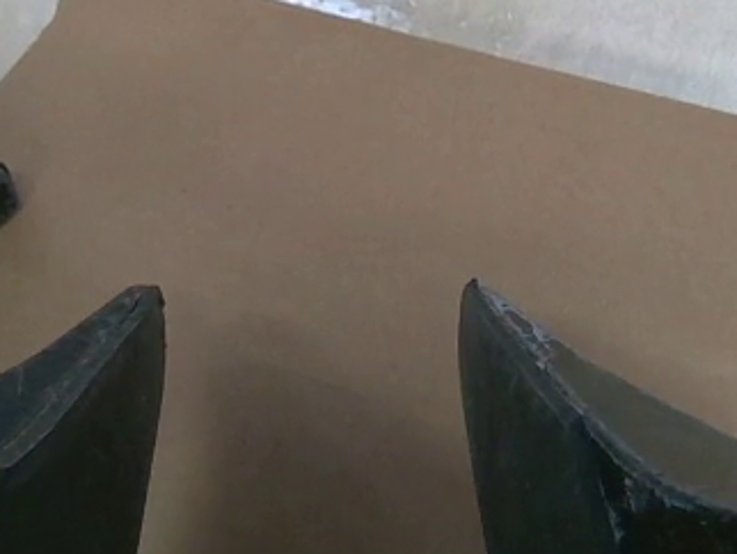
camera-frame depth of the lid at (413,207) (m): 0.184
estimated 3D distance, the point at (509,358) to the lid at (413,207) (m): 0.076
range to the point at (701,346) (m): 0.171
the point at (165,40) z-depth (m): 0.206
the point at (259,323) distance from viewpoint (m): 0.173
